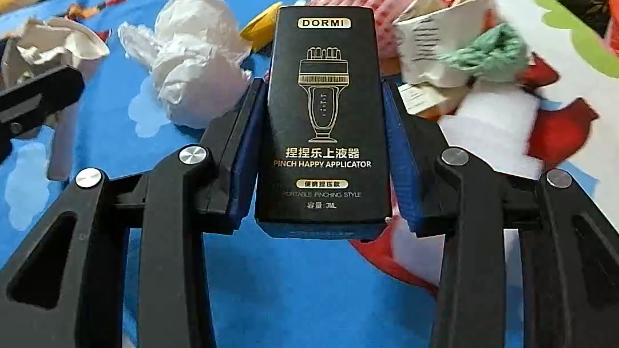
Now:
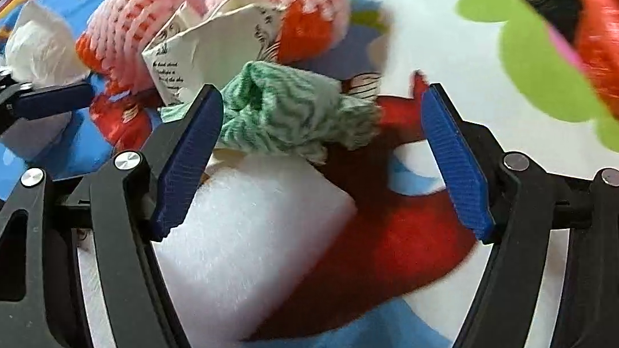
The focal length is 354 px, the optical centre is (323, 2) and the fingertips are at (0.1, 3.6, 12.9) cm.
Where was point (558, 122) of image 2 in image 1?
[610, 79]
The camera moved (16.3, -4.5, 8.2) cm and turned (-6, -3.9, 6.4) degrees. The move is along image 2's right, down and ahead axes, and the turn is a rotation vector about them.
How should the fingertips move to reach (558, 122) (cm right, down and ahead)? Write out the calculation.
In image 1: (610, 79)
Lens distortion: significant, but it mostly cancels in the depth
Corrected for the turn = (610, 79) rotated by (6, 3.9, -6.4) degrees = (653, 9)
Shift in y = 9 − 122 = -113 px
Pixels from centre = 9 − 2 = 7 px
Depth = (focal length × move down − pixels from centre × move ahead) ÷ shift = (354 × (-4.5) − 7 × 8.2) ÷ (-113) = (-1593 − 57.4) ÷ (-113) = -1650.4 ÷ (-113) = 14.6 cm
Right of the camera ≈ 12.3 cm
Down from the camera ≈ 6.3 cm
From the fingertips = (right, down, depth) − fingertips = (12.3, 6.3, 14.6) − (0.1, 3.6, 12.9) = (12.2, 2.7, 1.7) cm
Between the fingers? no
